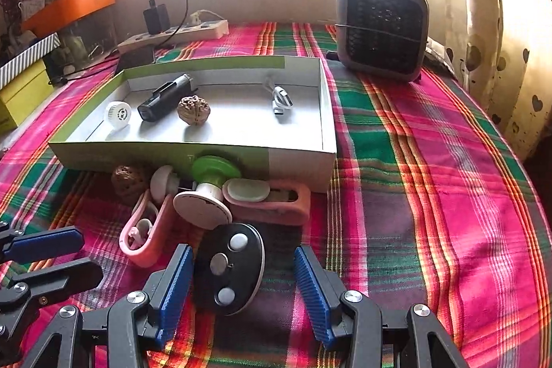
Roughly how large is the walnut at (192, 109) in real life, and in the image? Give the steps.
Physical size ≈ 2.4 cm
Edge pixels: (186, 123), (199, 97)
Size in pixels = √((199 − 186)² + (123 − 97)²) = 29 px
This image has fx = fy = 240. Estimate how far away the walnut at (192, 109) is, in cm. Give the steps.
Depth = focal length × physical size / size in pixels = 240 × 2.4 / 29 = 19.9 cm
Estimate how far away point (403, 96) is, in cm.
21.5
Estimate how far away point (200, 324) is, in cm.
10.4
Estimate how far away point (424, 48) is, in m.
0.186
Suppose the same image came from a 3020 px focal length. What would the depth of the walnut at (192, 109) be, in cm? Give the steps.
Depth = focal length × physical size / size in pixels = 3020 × 2.4 / 29 = 249.9 cm
